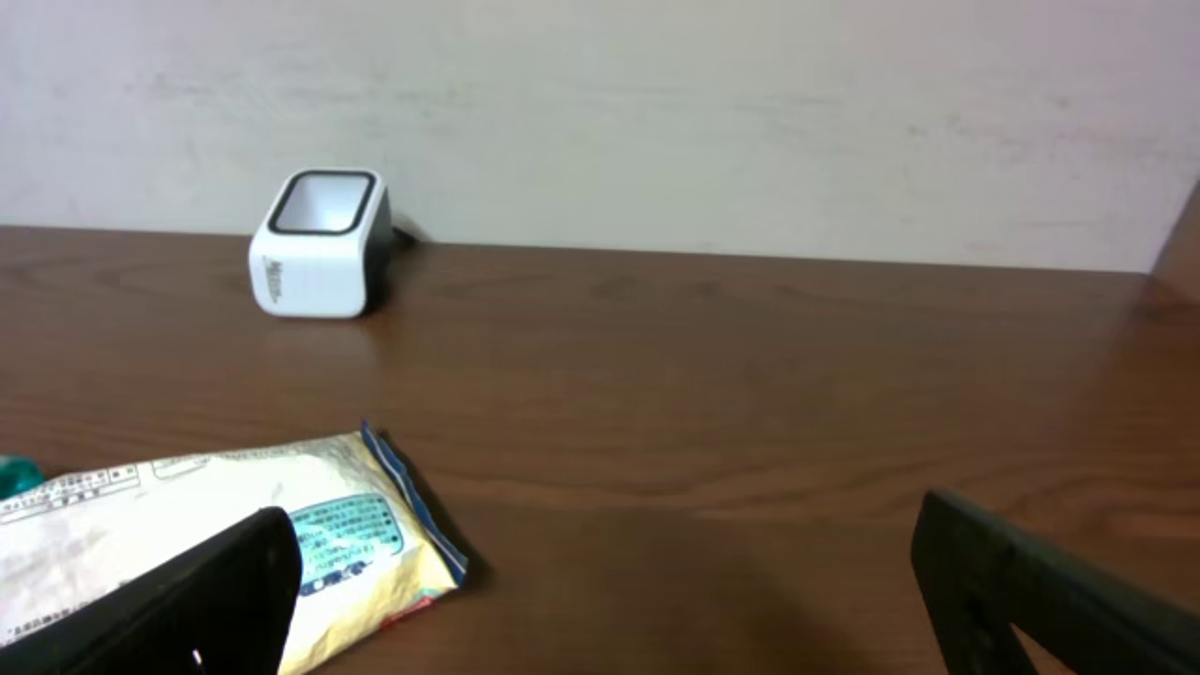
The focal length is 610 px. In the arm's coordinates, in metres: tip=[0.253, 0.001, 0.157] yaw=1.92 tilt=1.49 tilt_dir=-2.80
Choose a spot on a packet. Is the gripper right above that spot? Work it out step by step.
Packet: pixel (102, 524)
Spot straight below the gripper: below the picture
Gap right in the picture: about -0.203 m
Gap up in the picture: about 0.113 m
Picture right, in the arm's axes = (cos(yaw), sin(yaw)) = (cos(1.92), sin(1.92)) = (-0.342, 0.940)
Picture up, in the arm's axes = (-sin(yaw), cos(yaw)) = (-0.940, -0.342)
Move = gap right * picture right + gap up * picture up = -0.203 * (-0.342, 0.940) + 0.113 * (-0.940, -0.342) = (-0.037, -0.229) m
Target = tip + move = (0.253, 0.001) + (-0.037, -0.229) = (0.216, -0.228) m
Length of the move = sqrt((-0.037)^2 + (-0.229)^2) = 0.232 m
Lined up (within 0.02 m)? 0.232 >= 0.02, so no
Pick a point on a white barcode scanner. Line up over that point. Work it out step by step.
White barcode scanner: pixel (323, 242)
Spot straight below the gripper: below the picture
Gap right in the picture: about -0.199 m
Gap up in the picture: about 0.356 m
Picture right, in the arm's axes = (cos(yaw), sin(yaw)) = (cos(1.92), sin(1.92)) = (-0.342, 0.940)
Picture up, in the arm's axes = (-sin(yaw), cos(yaw)) = (-0.940, -0.342)
Move = gap right * picture right + gap up * picture up = -0.199 * (-0.342, 0.940) + 0.356 * (-0.940, -0.342) = (-0.267, -0.309) m
Target = tip + move = (0.253, 0.001) + (-0.267, -0.309) = (-0.014, -0.308) m
Length of the move = sqrt((-0.267)^2 + (-0.309)^2) = 0.408 m
Lined up before the move (within 0.02 m)? 0.408 >= 0.02, so no
